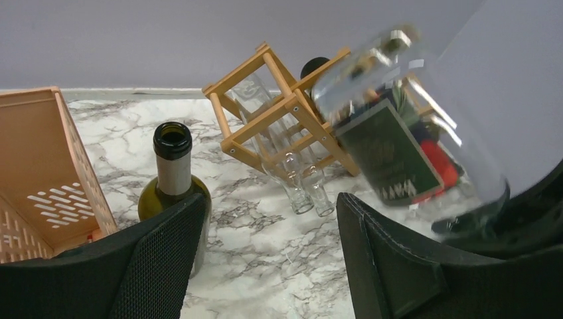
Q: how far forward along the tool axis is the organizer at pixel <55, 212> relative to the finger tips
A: 0.10 m
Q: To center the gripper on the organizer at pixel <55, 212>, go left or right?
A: Left
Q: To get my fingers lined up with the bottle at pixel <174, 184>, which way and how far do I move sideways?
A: Left: 0.09 m
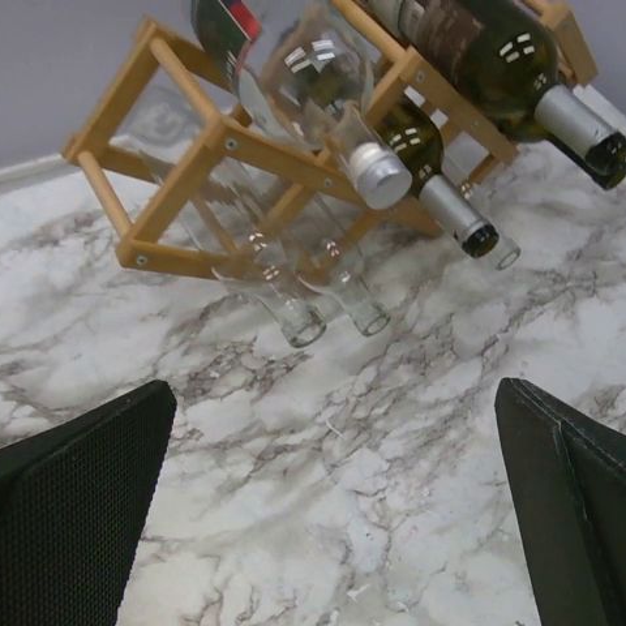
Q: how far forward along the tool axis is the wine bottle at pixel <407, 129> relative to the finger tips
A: 0.33 m
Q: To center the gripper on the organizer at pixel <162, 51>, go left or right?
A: Left
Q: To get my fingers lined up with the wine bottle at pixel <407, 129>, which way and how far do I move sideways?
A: Right: 0.05 m
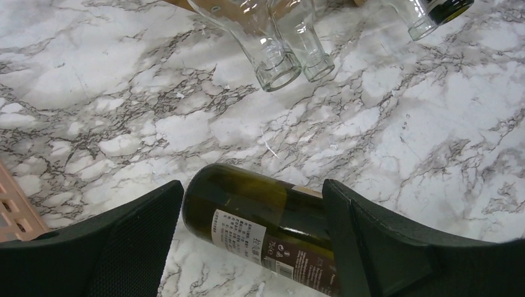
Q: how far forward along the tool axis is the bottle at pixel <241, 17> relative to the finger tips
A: 0.10 m
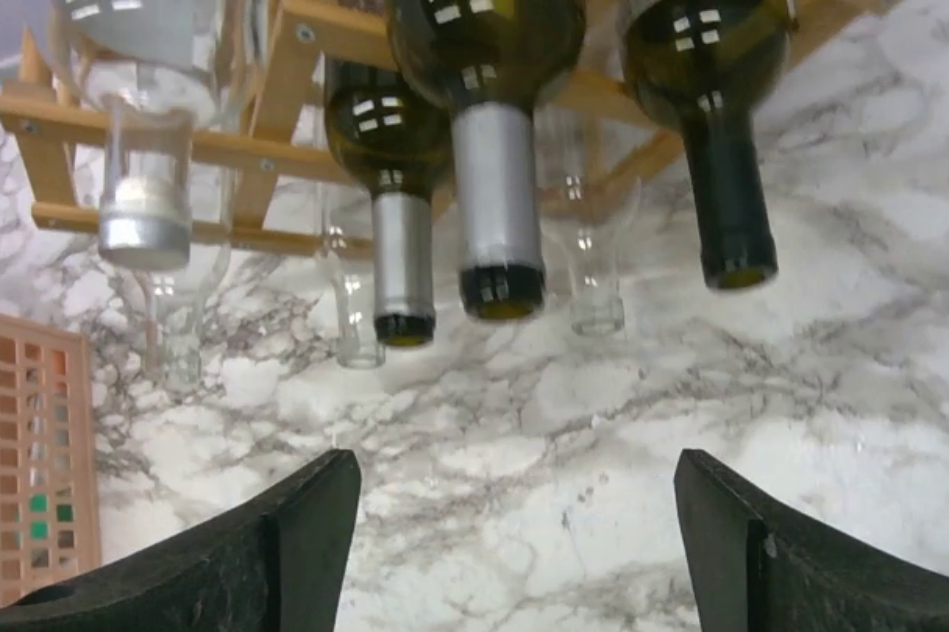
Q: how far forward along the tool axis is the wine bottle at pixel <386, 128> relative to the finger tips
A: 0.21 m
